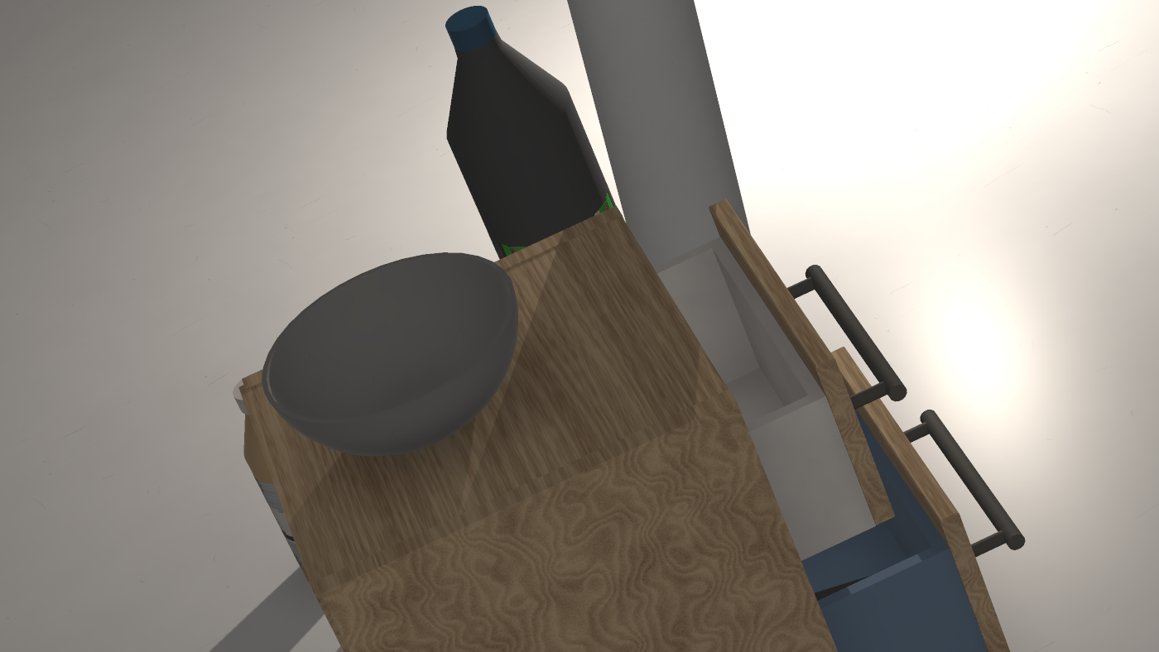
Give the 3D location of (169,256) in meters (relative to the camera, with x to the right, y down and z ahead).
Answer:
(-0.334, -0.056, 2.797)

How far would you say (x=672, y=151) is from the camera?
211.5cm

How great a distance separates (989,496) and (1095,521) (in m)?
0.105

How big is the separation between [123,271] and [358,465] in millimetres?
905

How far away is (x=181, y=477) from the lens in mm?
2526

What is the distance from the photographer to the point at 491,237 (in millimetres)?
2337

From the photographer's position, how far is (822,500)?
1939 millimetres

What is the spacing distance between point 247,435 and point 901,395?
0.537 meters

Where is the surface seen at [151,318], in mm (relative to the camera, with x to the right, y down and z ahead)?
(-339, -6, 2726)

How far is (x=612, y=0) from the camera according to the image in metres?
2.060

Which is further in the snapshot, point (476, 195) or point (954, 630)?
point (476, 195)

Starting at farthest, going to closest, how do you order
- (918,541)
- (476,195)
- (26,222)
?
1. (26,222)
2. (476,195)
3. (918,541)

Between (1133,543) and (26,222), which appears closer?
(1133,543)

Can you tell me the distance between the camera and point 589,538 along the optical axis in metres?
1.883

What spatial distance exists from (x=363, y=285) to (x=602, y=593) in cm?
24.0

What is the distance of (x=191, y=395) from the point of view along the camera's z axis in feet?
8.572

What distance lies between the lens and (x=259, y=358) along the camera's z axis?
8.602 ft

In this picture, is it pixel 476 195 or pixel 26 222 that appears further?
pixel 26 222

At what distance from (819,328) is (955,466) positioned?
0.323 metres

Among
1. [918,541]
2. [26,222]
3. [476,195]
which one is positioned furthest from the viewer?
[26,222]

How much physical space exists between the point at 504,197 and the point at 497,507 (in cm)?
46.9

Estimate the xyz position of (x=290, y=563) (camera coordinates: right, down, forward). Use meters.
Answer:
(-0.201, 0.165, 2.389)

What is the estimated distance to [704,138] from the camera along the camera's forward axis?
6.961ft
